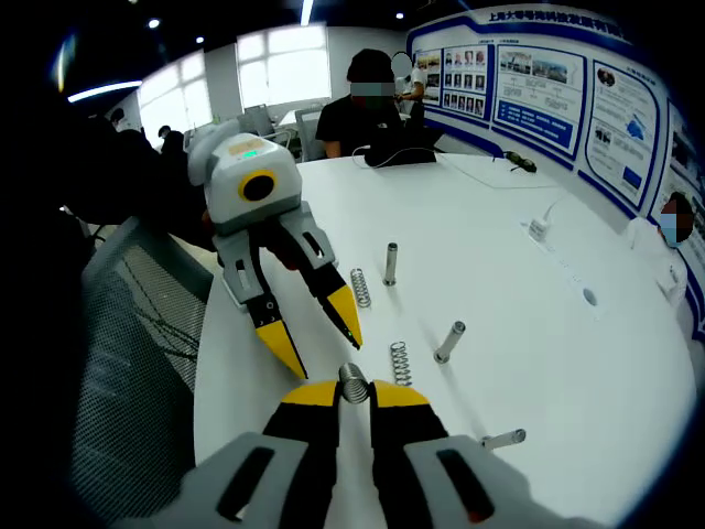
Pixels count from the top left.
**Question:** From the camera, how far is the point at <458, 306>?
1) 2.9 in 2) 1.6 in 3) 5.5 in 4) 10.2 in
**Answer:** 4

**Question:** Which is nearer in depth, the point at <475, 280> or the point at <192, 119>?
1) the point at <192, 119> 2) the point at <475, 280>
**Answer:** 2

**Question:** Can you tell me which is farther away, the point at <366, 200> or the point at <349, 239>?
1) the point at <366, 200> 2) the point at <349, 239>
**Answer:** 1

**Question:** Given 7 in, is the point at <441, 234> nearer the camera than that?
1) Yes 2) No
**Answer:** 2

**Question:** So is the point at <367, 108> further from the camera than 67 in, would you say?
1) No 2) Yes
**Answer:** 1

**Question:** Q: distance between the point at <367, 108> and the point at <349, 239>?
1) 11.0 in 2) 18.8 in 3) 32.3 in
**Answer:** 3

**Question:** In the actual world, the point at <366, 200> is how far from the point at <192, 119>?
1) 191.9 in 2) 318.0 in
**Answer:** 1

